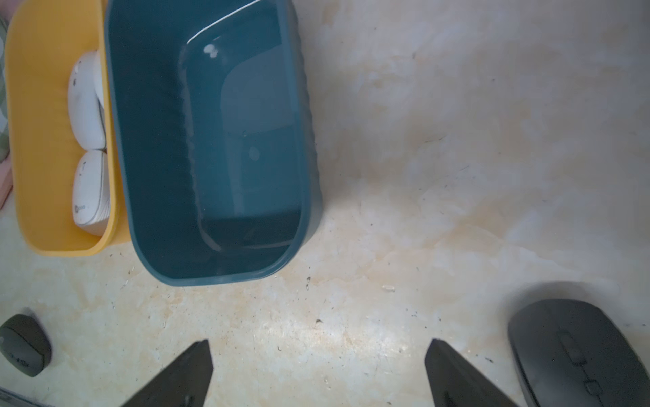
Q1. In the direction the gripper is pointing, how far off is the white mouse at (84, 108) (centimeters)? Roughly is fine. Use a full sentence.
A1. Looking down the gripper's axis, the fingertips are behind the white mouse at (84, 108) by 21 cm.

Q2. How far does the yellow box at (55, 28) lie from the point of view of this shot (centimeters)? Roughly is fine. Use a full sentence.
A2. From the lens, the yellow box at (55, 28) is about 24 cm away.

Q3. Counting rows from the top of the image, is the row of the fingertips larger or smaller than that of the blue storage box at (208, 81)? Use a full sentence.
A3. The row number is larger for the fingertips.

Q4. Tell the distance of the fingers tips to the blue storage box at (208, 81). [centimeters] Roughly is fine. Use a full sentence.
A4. Right now, the blue storage box at (208, 81) is 25 cm from the gripper tips.

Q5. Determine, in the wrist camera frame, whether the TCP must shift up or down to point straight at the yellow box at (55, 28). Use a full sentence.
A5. Pointing the TCP at the yellow box at (55, 28) means moving it in the image up.

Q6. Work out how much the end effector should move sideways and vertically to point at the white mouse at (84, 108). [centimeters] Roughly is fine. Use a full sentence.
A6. The lateral and vertical move bringing the gripper in line with the white mouse at (84, 108) is 27 cm left and 7 cm up.

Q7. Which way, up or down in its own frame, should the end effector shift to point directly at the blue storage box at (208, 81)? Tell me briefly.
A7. You'd move up.

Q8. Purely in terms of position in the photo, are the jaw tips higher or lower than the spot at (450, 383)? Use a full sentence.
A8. In the photo, the jaw tips appear higher than the spot at (450, 383).

